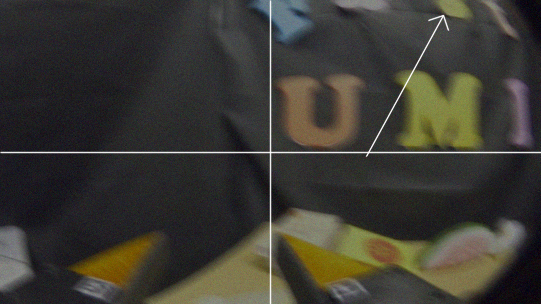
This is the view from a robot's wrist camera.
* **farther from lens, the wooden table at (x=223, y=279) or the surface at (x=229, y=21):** The surface at (x=229, y=21).
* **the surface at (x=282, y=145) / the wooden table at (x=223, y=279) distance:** 0.649m.
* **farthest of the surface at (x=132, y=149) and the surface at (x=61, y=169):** The surface at (x=132, y=149).
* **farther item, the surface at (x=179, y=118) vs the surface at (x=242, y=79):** The surface at (x=242, y=79).
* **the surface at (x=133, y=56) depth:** 0.641m.
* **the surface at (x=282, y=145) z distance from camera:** 0.949m.
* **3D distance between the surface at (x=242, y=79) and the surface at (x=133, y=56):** 0.512m.
